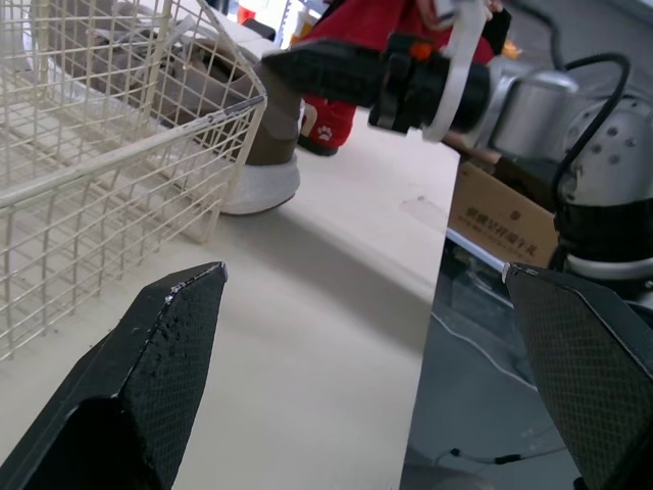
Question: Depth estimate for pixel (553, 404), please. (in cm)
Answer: The depth is 8.0 cm.

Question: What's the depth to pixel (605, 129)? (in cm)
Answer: About 23.8 cm from the camera.

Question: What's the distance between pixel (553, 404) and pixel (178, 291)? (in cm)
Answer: It's about 7.7 cm.

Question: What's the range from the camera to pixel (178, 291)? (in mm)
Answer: Roughly 73 mm.

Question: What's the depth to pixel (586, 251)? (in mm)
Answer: Depth: 276 mm.

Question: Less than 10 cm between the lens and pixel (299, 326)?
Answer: no

